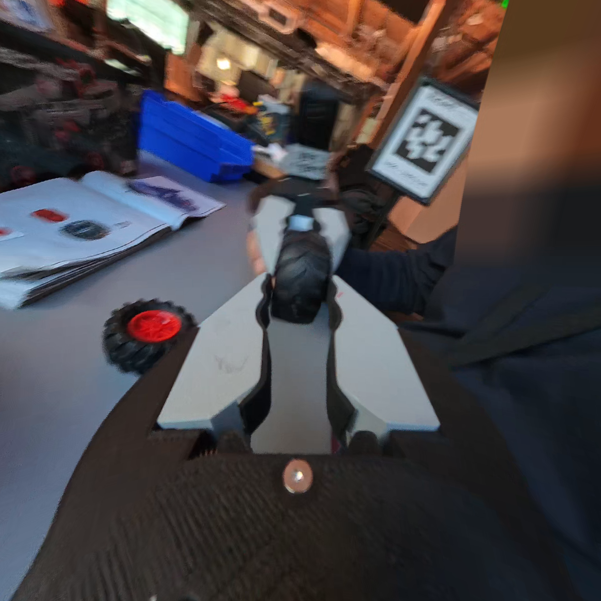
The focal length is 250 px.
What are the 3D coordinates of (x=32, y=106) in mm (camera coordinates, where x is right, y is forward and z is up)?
(-258, 243, 187)

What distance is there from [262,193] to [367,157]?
166.0 centimetres

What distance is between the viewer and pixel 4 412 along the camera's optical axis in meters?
0.13

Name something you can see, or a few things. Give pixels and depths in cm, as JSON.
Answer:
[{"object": "red hub", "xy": [148, 331], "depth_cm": 17.2}, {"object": "blue bin", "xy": [188, 143], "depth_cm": 54.3}, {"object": "framed marker sign", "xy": [423, 140], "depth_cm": 81.1}, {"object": "grey table", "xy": [195, 260], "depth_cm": 30.6}, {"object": "open instruction booklet", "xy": [81, 221], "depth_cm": 25.8}, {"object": "black rubber tyre", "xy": [300, 276], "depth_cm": 12.2}]

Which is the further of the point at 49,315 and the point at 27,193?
the point at 27,193

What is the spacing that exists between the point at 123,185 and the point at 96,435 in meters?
0.39

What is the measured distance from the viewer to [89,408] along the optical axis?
0.14m

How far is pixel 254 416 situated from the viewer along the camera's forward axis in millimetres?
73

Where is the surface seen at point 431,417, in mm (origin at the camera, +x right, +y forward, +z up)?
(33, 64, -30)

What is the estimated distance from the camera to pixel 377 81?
488.2 cm

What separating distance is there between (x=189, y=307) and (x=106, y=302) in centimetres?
6.3

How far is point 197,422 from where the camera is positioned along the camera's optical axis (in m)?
0.06

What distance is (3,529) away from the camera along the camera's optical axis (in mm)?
99

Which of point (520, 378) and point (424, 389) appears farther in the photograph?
point (520, 378)

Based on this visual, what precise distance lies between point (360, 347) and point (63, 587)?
0.255 ft

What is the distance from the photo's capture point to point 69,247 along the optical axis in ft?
0.73

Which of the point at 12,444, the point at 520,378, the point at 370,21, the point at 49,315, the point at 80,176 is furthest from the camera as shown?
the point at 370,21

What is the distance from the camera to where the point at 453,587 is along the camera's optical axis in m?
0.04
